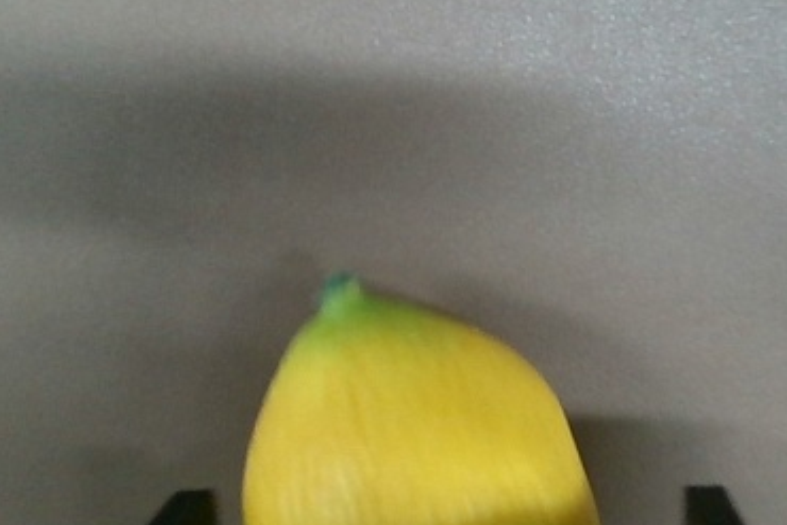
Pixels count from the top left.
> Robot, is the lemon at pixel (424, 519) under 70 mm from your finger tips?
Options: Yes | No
Yes
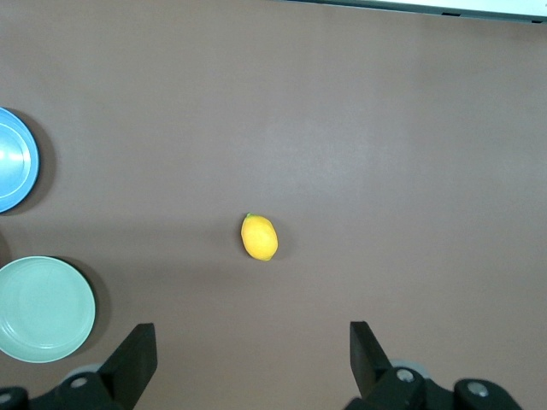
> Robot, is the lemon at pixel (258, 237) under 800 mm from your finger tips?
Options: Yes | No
Yes
